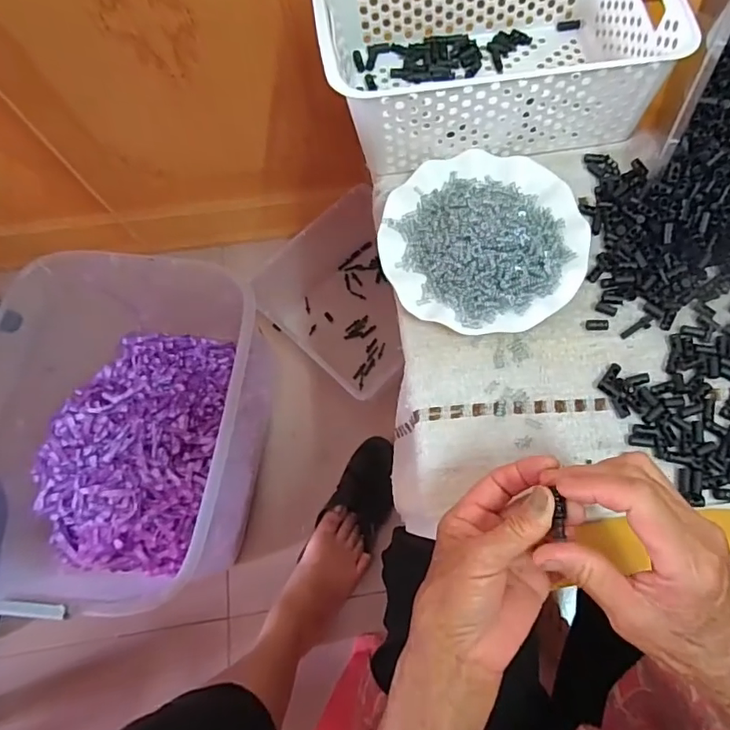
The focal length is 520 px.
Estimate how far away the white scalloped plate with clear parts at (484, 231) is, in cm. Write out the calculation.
Edges: (377, 242), (590, 242)
Physical size ≈ 18.9 cm
Apparent size = 590 − 377 = 213 px
Depth = focal length × physical size ÷ apparent size = 520 × 18.9 ÷ 213 = 46.1 cm
